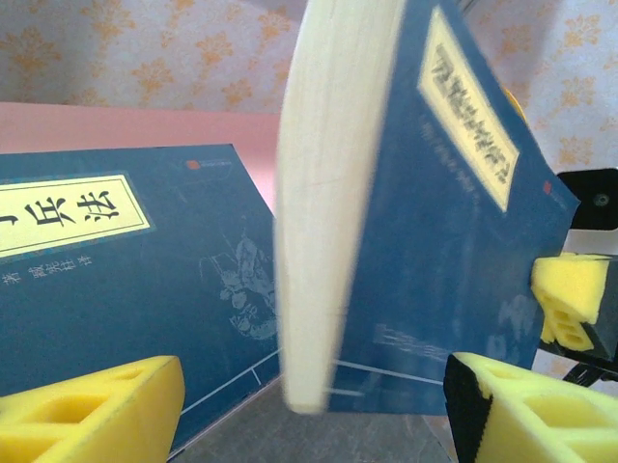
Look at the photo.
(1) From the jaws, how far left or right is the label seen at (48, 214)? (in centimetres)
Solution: 10.4 centimetres to the left
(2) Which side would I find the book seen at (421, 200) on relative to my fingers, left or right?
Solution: right
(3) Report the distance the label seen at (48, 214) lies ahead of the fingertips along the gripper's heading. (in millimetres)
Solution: 68 millimetres
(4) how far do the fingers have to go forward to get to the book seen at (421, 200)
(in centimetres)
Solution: 3.4 centimetres
